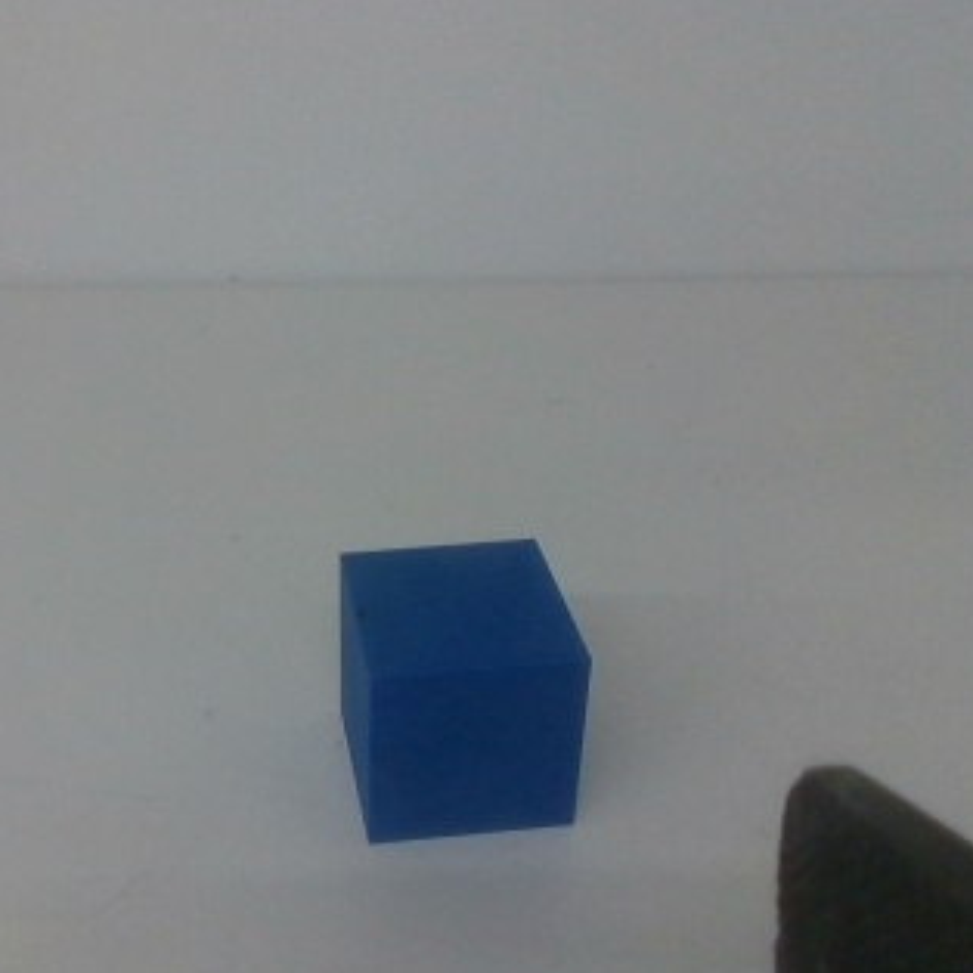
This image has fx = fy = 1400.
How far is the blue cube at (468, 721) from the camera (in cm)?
33.5
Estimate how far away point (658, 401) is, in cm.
53.5
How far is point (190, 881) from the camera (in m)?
0.328
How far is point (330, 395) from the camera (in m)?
0.547
